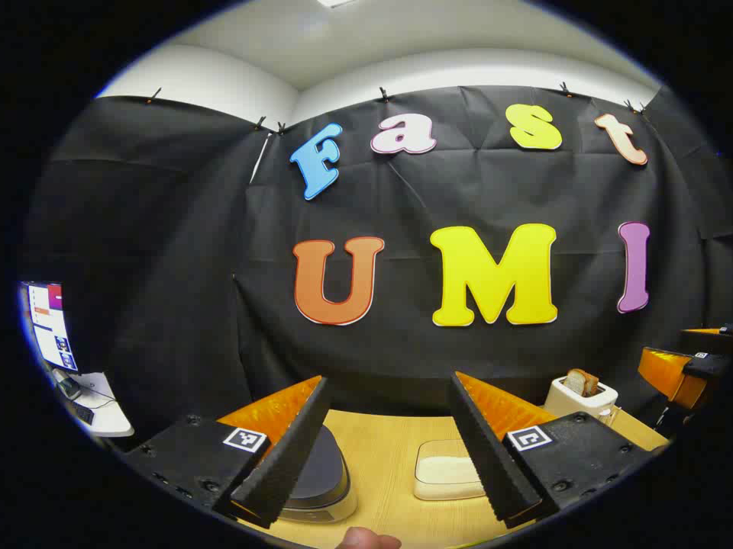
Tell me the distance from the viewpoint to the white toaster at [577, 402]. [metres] 0.270 metres
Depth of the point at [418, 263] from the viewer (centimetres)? 59.9 centimetres
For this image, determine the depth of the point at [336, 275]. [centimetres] 70.9 centimetres
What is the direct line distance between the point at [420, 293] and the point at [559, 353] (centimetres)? 41.1 centimetres
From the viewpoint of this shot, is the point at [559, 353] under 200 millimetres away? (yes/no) No
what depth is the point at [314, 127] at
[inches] 32.9 inches
